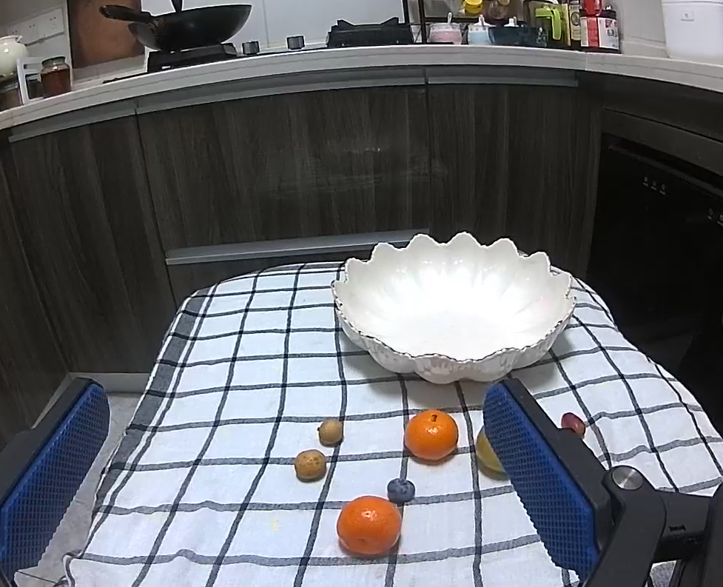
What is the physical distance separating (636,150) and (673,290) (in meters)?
0.275

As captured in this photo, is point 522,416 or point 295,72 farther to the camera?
point 295,72

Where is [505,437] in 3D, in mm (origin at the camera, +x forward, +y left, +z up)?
(105, -36, -36)

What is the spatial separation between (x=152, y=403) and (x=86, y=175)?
0.663m

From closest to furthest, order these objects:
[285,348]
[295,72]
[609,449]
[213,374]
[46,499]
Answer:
[46,499], [609,449], [213,374], [285,348], [295,72]

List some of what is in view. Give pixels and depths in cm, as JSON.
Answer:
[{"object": "wok", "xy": [194, 22], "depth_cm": 88.0}, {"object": "checked cloth", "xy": [228, 564], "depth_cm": 28.1}, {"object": "blueberry", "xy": [399, 490], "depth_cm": 33.5}, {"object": "white scalloped bowl", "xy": [454, 316], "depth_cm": 57.7}]

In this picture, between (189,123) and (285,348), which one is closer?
(285,348)

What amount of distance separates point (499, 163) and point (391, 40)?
380 mm

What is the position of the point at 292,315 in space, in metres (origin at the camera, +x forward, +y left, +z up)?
(0.597, 0.090, -0.030)

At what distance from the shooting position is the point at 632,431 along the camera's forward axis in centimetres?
36.7

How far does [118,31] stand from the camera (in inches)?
43.99

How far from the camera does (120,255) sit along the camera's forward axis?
932mm

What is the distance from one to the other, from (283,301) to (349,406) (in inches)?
9.00

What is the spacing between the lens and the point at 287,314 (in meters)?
0.601

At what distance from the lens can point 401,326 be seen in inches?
22.24

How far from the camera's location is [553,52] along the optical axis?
786 mm

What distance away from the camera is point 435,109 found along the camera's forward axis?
853 millimetres

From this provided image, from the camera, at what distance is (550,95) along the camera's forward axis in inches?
33.64
